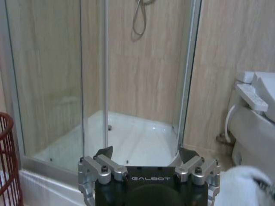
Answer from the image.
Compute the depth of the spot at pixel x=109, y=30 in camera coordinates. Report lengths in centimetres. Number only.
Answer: 136.2
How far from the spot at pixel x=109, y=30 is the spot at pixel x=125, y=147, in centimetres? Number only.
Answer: 85.0
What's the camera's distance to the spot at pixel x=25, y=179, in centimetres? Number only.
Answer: 76.7
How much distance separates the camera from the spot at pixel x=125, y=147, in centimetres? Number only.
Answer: 111.1
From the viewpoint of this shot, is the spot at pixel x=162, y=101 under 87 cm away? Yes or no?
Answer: no
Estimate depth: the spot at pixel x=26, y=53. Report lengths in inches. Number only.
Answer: 26.1
